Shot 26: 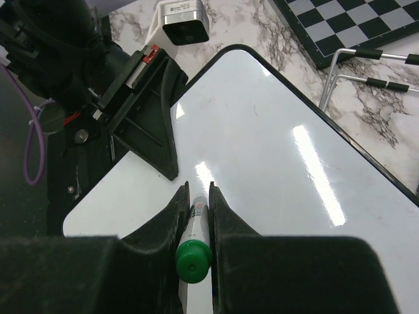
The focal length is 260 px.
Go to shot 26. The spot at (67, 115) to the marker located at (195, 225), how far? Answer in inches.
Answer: 19.6 inches
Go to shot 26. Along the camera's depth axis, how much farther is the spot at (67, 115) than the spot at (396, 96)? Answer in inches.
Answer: 5.1 inches
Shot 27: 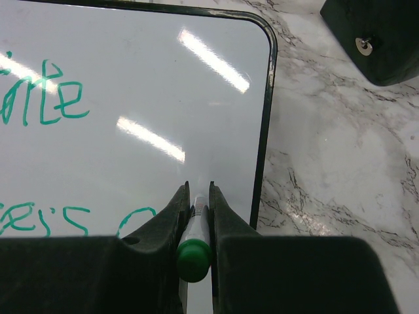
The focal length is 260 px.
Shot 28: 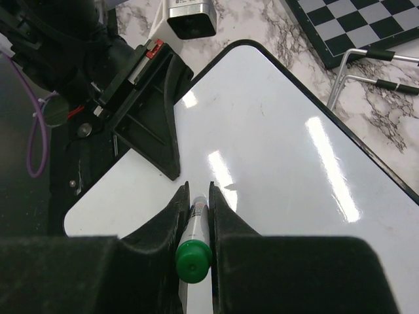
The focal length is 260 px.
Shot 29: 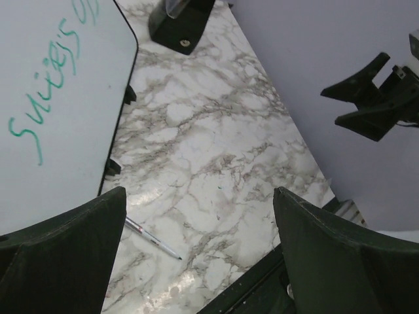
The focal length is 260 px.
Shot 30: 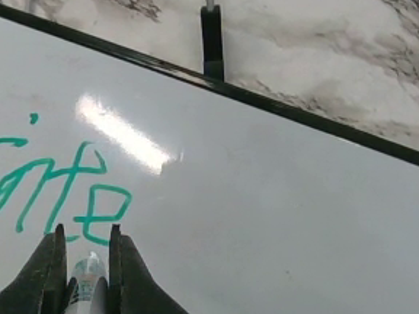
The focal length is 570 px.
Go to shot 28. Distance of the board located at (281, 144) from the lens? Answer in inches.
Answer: 9.2 inches
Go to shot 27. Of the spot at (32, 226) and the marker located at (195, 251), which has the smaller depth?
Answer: The marker located at (195, 251)
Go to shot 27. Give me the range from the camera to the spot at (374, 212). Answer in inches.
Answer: 9.0 inches
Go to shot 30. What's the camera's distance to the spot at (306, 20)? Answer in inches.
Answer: 16.7 inches
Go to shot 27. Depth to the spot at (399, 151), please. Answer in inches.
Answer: 9.2 inches
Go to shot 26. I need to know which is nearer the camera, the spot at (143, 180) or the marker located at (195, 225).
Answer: The marker located at (195, 225)
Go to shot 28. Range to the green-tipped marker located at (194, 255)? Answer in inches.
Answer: 3.0 inches
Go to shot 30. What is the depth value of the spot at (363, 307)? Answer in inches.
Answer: 9.9 inches
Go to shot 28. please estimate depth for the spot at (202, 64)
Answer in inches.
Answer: 18.7 inches
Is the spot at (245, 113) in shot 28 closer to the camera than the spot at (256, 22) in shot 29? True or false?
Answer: True
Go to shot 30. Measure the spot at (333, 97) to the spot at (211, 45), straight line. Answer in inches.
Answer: 3.5 inches
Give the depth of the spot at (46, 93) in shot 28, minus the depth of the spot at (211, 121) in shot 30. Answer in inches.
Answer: 10.9 inches
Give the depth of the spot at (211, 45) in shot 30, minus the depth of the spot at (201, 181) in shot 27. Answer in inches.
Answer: 7.2 inches
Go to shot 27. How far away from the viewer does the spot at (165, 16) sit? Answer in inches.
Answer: 7.2 inches
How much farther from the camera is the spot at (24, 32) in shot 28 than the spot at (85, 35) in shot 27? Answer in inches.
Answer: 3.2 inches
